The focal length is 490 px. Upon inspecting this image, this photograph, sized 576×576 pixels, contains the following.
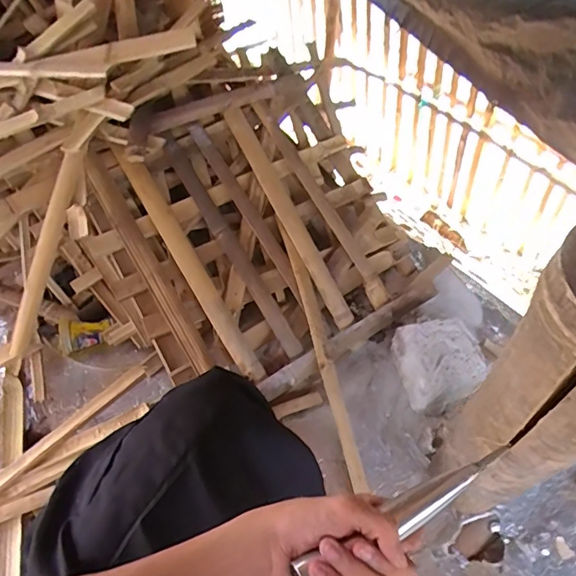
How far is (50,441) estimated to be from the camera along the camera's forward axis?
705 mm

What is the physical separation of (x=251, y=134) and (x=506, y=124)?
1.003 meters

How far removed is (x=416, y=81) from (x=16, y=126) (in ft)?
4.669

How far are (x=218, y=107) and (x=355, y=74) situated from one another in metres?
1.396

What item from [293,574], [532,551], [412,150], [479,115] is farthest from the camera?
[412,150]

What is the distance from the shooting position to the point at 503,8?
3.724ft

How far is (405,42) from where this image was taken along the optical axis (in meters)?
1.706

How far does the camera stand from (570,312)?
286mm

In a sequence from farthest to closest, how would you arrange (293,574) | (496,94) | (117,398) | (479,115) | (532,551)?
1. (479,115)
2. (496,94)
3. (117,398)
4. (532,551)
5. (293,574)

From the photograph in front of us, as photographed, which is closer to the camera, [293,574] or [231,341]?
[293,574]

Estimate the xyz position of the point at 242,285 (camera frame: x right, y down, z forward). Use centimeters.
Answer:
(-7.6, -0.5, 81.8)

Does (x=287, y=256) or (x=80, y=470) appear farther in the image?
(x=287, y=256)

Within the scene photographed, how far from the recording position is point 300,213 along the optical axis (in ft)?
2.967

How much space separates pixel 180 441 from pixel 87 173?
46.2cm

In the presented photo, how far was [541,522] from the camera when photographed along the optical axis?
0.677m

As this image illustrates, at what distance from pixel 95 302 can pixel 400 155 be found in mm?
1547

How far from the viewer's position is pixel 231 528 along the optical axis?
16.07 inches

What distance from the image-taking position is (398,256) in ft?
3.059

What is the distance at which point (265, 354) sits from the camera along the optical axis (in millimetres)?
802

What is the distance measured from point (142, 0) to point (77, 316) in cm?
68.7

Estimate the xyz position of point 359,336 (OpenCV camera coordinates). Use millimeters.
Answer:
(119, 80, 815)

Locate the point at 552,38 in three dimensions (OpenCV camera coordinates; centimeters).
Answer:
(58.0, -54.6, 107.0)
